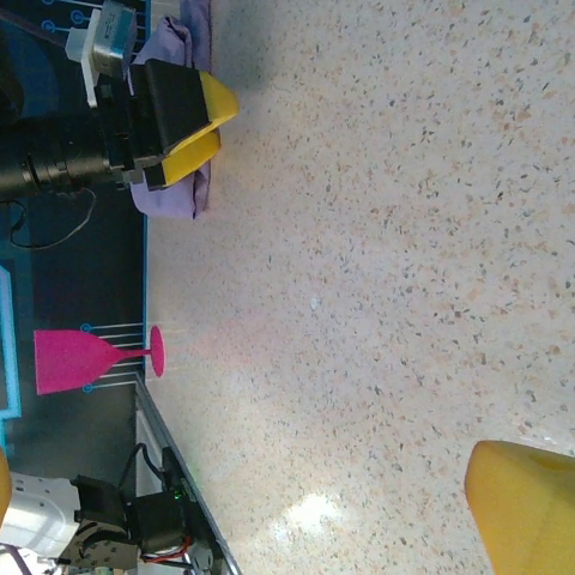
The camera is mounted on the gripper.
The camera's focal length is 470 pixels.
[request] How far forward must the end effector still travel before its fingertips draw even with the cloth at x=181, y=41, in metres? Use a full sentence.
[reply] Looking down the gripper's axis, the fingertips are behind the cloth at x=181, y=41 by 0.438 metres.
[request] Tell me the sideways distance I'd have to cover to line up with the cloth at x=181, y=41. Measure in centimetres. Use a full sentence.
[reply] The side offset from the fingertips to the cloth at x=181, y=41 works out to 4.9 centimetres left.
